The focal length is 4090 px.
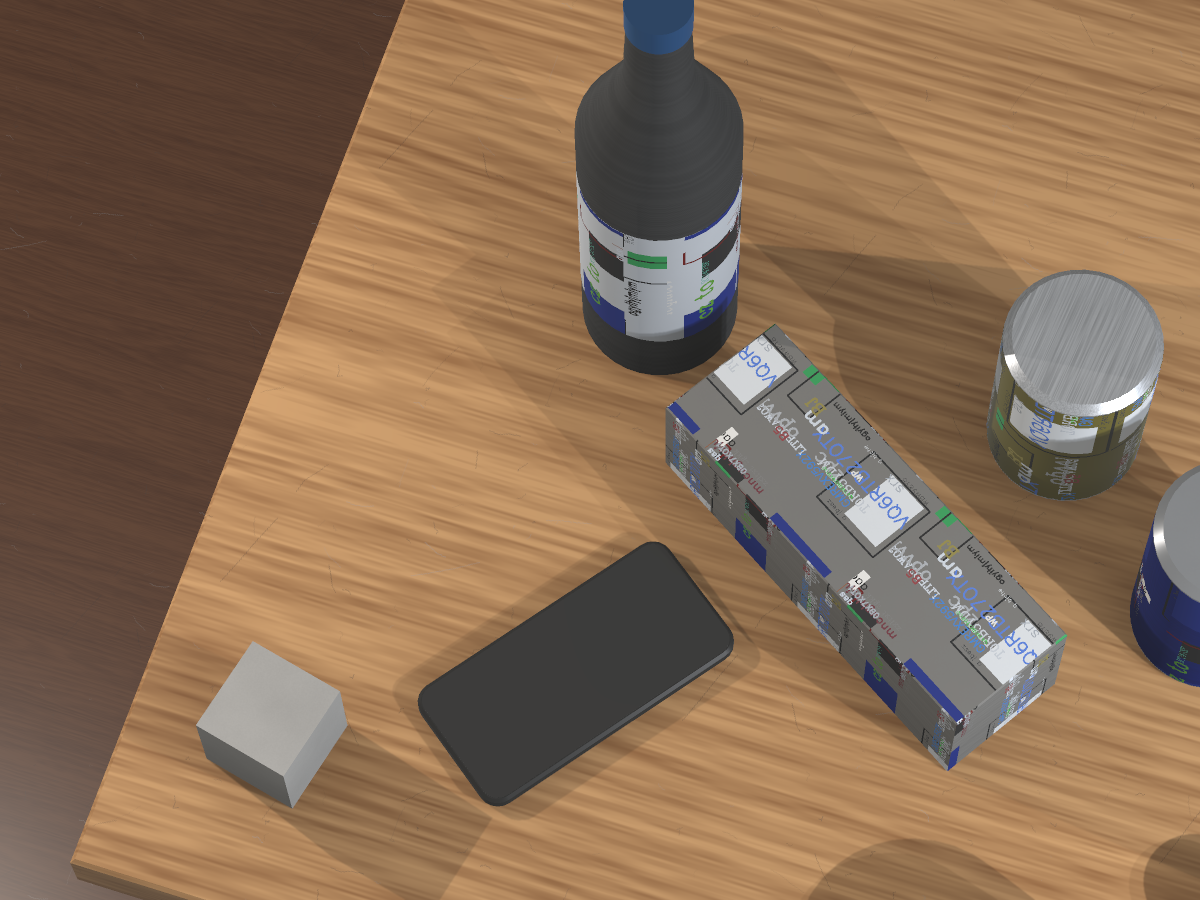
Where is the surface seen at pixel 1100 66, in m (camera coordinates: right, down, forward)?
(0.251, -0.192, 2.053)

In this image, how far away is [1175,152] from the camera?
2.034 m

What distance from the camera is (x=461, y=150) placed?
2041 mm

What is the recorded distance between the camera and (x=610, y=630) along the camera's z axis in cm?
193.1

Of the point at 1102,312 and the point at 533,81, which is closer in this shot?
the point at 1102,312

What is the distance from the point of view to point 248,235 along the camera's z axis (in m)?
2.712

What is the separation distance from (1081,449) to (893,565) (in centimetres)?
10.6

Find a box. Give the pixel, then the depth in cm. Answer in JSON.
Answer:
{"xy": [862, 546], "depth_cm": 188.2}

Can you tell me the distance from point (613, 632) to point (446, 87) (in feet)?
1.006

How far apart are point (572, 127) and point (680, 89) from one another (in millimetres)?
276

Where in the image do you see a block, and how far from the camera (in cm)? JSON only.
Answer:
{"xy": [272, 724], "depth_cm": 187.4}

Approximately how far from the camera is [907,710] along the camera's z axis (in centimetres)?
189.9

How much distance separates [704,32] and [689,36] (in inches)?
12.86

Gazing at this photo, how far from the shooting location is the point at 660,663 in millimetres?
1925

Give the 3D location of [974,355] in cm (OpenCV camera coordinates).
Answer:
(18.2, -4.6, 199.3)

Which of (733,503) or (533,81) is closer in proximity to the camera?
(733,503)

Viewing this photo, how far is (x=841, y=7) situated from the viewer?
2.069m

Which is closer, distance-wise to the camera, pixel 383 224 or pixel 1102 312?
pixel 1102 312

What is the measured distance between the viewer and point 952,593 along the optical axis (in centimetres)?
187.3
